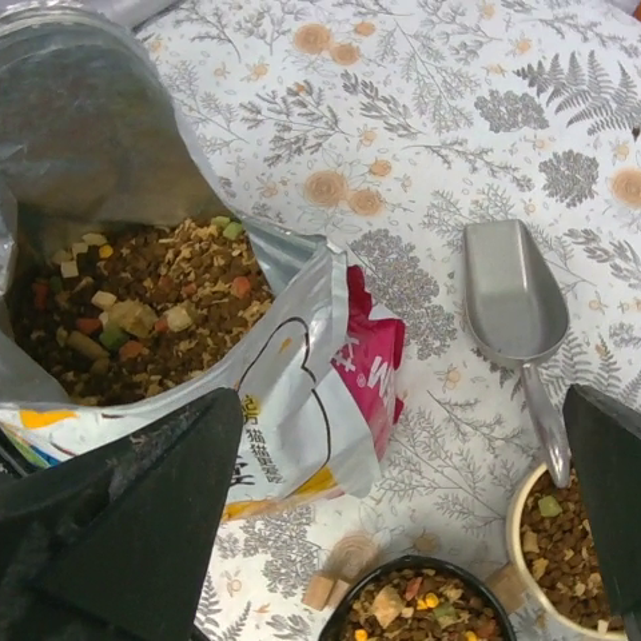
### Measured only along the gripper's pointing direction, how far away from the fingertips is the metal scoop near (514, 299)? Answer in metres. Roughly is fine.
That'd be 0.26 metres.

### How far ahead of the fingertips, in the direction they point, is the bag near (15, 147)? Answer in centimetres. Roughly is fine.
Close to 16 centimetres.

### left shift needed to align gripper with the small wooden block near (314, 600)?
Yep

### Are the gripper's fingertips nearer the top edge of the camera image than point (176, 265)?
Nope.

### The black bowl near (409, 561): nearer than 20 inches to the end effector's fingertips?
Yep

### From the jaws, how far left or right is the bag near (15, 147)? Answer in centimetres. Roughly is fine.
I'd say 19 centimetres left.

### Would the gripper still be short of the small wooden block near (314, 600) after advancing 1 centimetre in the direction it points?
Yep

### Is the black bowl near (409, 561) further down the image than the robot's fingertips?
Yep.

